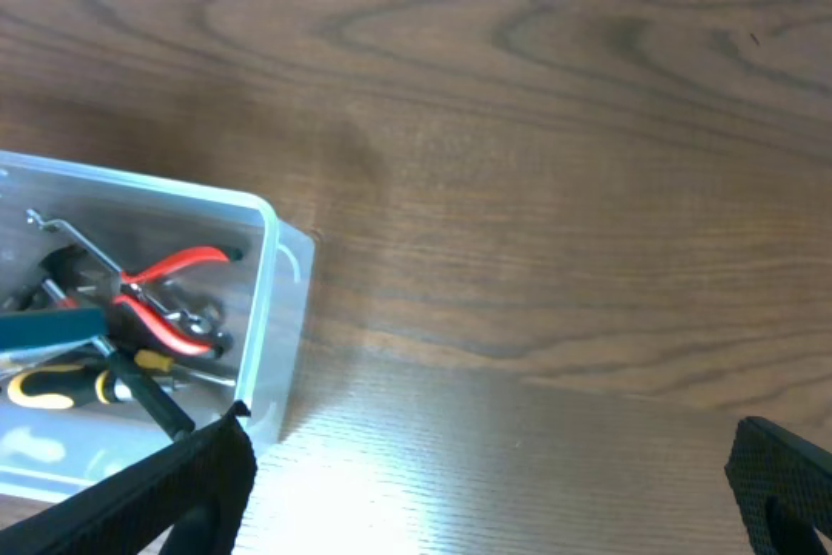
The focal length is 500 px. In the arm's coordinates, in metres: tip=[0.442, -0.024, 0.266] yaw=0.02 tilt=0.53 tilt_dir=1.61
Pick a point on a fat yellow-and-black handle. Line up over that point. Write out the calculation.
Fat yellow-and-black handle: pixel (65, 386)
Where the gripper would land: (492, 362)
Gap right in the image: about -0.294 m
Gap up in the image: about -0.018 m
Image right, in the arm's axes = (cos(yaw), sin(yaw)) = (cos(0.02), sin(0.02)) = (1.000, 0.020)
Image up, in the arm's axes = (-sin(yaw), cos(yaw)) = (-0.020, 1.000)
Move = gap right * image right + gap up * image up = -0.294 * (1.000, 0.020) + (-0.018) * (-0.020, 1.000) = (-0.294, -0.024) m
Target = tip + move = (0.442, -0.024) + (-0.294, -0.024) = (0.148, -0.048) m
Distance to move = sqrt((-0.294)^2 + (-0.024)^2) = 0.295 m
Lined up before moving (within 0.02 m)? 0.295 >= 0.02, so no
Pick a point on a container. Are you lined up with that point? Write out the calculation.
Container: pixel (147, 216)
Where the gripper would land: (492, 362)
Gap right in the image: about -0.267 m
Gap up in the image: about 0.107 m
Image right, in the arm's axes = (cos(yaw), sin(yaw)) = (cos(0.02), sin(0.02)) = (1.000, 0.020)
Image up, in the arm's axes = (-sin(yaw), cos(yaw)) = (-0.020, 1.000)
Move = gap right * image right + gap up * image up = -0.267 * (1.000, 0.020) + 0.107 * (-0.020, 1.000) = (-0.269, 0.102) m
Target = tip + move = (0.442, -0.024) + (-0.269, 0.102) = (0.173, 0.078) m
Distance to move = sqrt((-0.269)^2 + 0.102^2) = 0.288 m
Lined up (within 0.02 m)? 0.288 >= 0.02, so no
